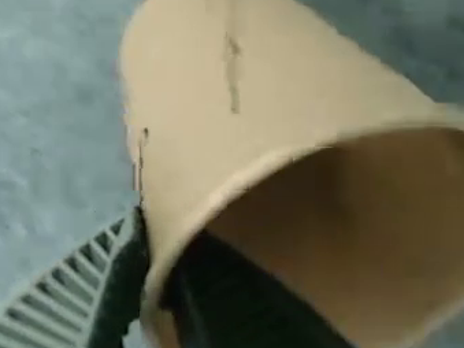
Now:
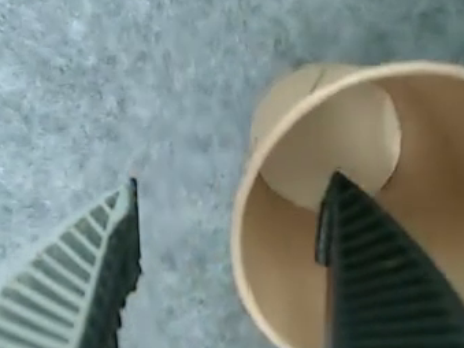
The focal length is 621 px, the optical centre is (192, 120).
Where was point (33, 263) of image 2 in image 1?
on the gripper
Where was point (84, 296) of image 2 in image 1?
on the gripper
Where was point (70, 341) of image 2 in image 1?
on the gripper
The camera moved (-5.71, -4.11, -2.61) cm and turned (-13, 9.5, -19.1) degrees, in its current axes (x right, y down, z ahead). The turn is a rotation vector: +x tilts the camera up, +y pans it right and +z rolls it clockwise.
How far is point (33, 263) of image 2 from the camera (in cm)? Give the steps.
In image 1: it moves with the camera, so can't triangulate
Depth by eye ≈ 10.2 cm
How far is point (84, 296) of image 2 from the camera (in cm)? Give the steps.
In image 1: it moves with the camera, so can't triangulate
Depth by eye ≈ 9.7 cm
